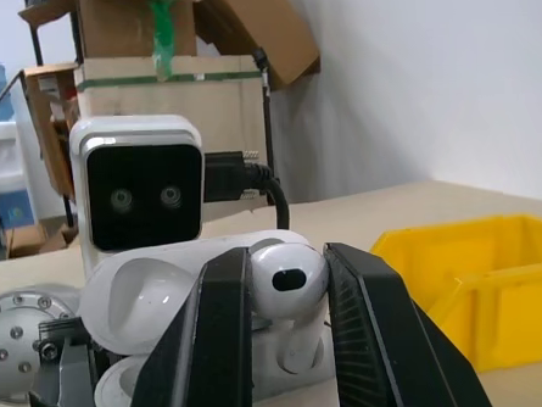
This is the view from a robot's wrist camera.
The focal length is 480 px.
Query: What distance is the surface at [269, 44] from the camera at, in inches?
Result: 42.3
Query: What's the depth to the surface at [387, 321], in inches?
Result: 2.7
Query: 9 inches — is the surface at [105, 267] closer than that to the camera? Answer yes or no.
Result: yes
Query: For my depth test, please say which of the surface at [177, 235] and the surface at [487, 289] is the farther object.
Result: surface at [487, 289]
